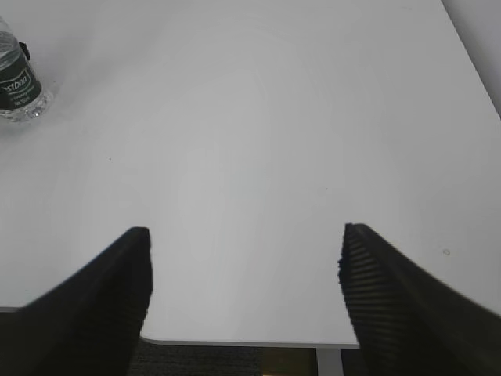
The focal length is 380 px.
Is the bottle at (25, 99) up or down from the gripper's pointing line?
Shift down.
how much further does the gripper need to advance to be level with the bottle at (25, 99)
About 34.8cm.
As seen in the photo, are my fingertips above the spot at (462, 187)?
No.
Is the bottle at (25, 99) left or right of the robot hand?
Left, that's it.
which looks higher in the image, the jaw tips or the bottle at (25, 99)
The bottle at (25, 99) is higher in the image.
